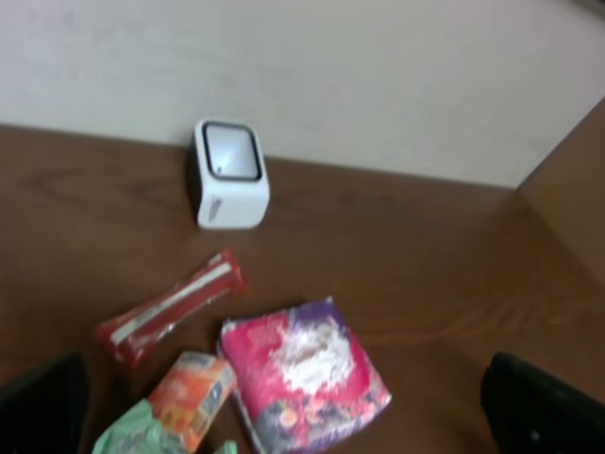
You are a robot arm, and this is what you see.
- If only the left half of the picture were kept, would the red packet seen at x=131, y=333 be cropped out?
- No
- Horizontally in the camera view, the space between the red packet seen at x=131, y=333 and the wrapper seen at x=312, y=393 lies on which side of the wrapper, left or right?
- Left
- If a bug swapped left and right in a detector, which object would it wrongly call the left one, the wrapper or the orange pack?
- The wrapper
